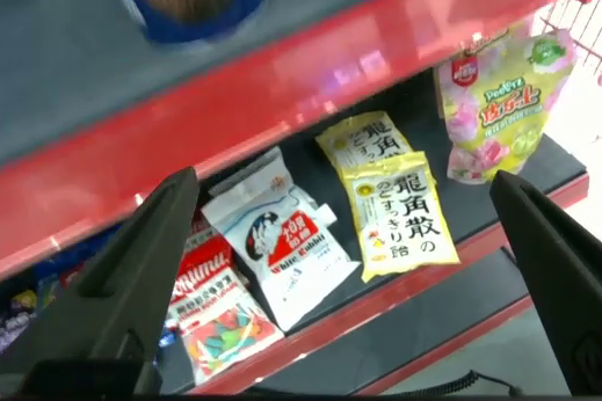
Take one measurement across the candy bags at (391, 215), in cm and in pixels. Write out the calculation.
Actual size ≈ 12.3 cm
Edge pixels: (355, 223), (440, 206)
Apparent size = sqrt((440 - 355)^2 + (223 - 206)^2) = 87 px
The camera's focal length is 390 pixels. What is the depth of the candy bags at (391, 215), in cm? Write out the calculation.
Distance = focal length * actual size / apparent size = 390 * 12.3 / 87 = 55.1 cm
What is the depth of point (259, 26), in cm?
17.2
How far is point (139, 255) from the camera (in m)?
0.091
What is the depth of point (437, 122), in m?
0.662
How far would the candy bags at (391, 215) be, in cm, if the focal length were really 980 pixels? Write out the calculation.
Distance = focal length * actual size / apparent size = 980 * 12.3 / 87 = 138.6 cm
